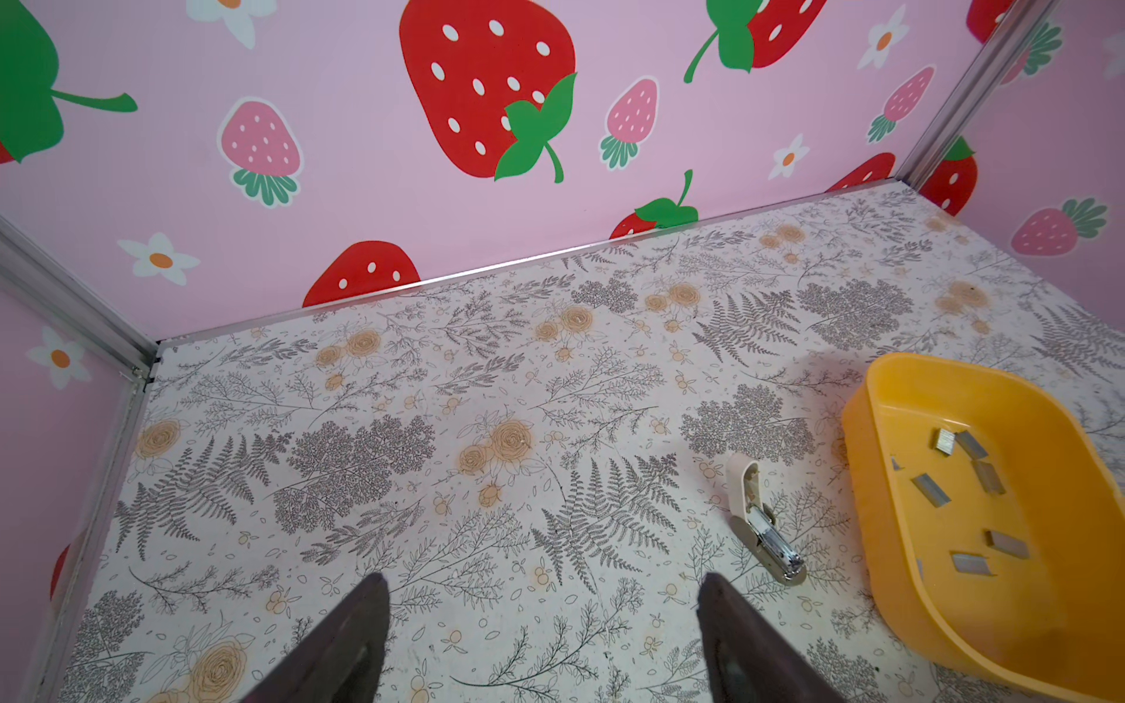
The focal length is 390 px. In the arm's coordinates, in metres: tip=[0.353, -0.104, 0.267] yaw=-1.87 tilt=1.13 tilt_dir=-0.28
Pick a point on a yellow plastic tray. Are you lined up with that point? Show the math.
Yellow plastic tray: pixel (990, 633)
Spot straight below the gripper: (557, 664)
Offset right in the picture ~ 0.338 m
Offset up in the picture ~ 0.015 m
Picture right, in the arm's axes = (cos(yaw), sin(yaw)) = (cos(-1.87), sin(-1.87)) = (-0.295, -0.956)
Picture up, in the arm's axes = (-sin(yaw), cos(yaw)) = (0.956, -0.295)
Move = offset right * picture right + offset up * picture up = 0.338 * (-0.295, -0.956) + 0.015 * (0.956, -0.295) = (-0.085, -0.328) m
Target = tip + move = (0.353, -0.104) + (-0.085, -0.328) = (0.268, -0.432) m
Length of the move = sqrt((-0.085)**2 + (-0.328)**2) = 0.339 m
Lined up (within 0.02 m)? 0.339 >= 0.02, so no
